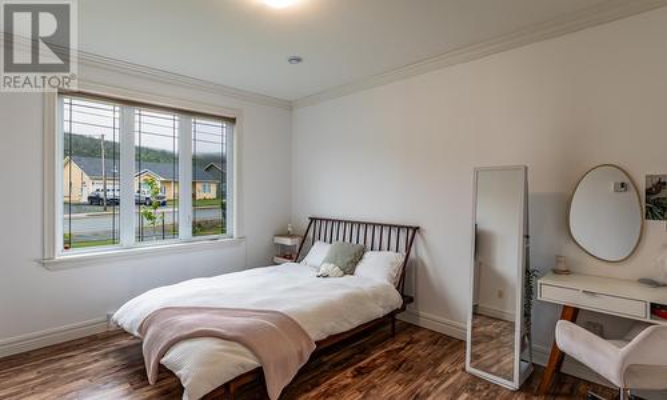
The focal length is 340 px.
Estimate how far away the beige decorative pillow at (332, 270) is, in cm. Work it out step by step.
Edge pixels: (316, 274), (344, 274)
Real size ~ 28.8 cm
Size in pixels = 344 - 316 = 28 px
Distance from the camera = focal length * real size / size in pixels = 340 * 28.8 / 28 = 349.7 cm
